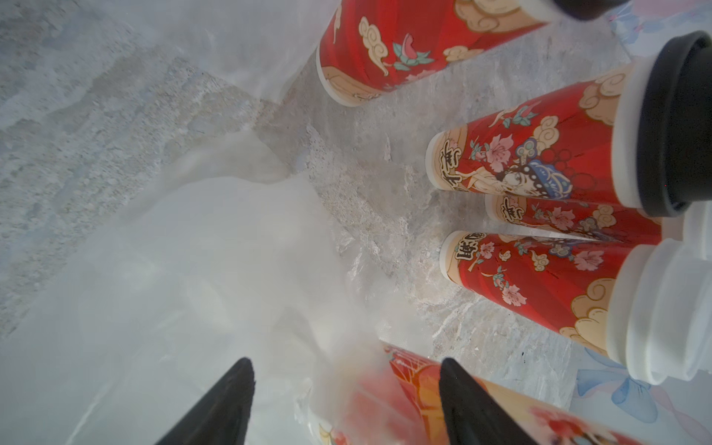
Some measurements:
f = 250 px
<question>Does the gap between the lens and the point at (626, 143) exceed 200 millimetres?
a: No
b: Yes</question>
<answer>a</answer>
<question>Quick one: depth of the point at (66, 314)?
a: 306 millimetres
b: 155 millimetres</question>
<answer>b</answer>
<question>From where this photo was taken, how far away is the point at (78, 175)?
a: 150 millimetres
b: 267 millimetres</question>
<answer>a</answer>
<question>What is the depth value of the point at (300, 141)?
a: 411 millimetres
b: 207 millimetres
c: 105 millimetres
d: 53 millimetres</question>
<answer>b</answer>
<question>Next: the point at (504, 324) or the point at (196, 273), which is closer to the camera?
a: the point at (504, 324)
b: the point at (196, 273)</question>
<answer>b</answer>
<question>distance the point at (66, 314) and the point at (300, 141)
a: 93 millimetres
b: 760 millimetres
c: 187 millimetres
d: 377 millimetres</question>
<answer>c</answer>
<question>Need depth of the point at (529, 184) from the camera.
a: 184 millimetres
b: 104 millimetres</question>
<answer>a</answer>
